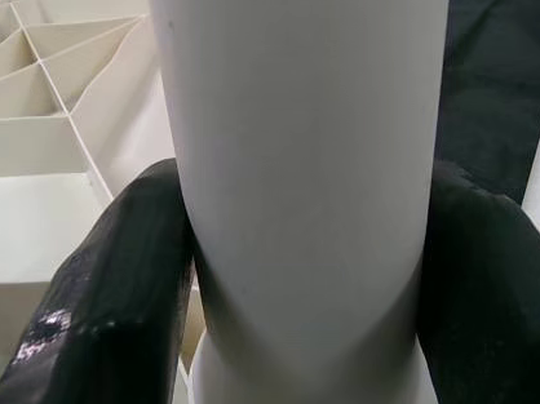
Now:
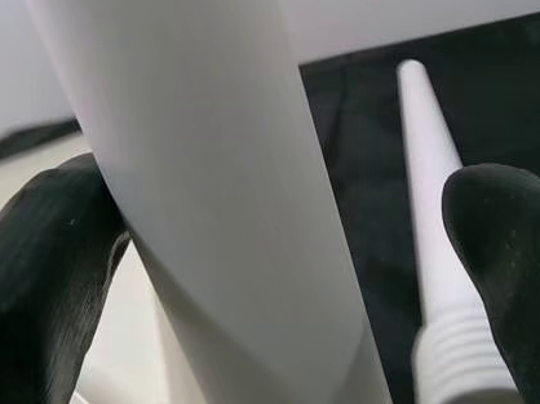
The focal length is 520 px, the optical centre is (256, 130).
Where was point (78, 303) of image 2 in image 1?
on the gripper
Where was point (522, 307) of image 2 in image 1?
on the gripper
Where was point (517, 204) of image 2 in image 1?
on the gripper
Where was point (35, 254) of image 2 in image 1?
on the gripper
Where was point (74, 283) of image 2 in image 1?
on the gripper
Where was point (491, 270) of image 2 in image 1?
on the gripper
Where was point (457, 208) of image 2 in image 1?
on the gripper
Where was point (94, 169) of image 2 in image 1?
on the gripper
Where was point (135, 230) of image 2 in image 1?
on the gripper
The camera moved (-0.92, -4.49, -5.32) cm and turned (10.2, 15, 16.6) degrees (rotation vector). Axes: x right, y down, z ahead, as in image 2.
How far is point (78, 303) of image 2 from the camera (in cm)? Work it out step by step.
Match in image 1: it moves with the camera, so can't triangulate
Depth by eye ≈ 6.9 cm
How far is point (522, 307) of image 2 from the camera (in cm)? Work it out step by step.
Match in image 1: it moves with the camera, so can't triangulate
Depth by eye ≈ 7.4 cm
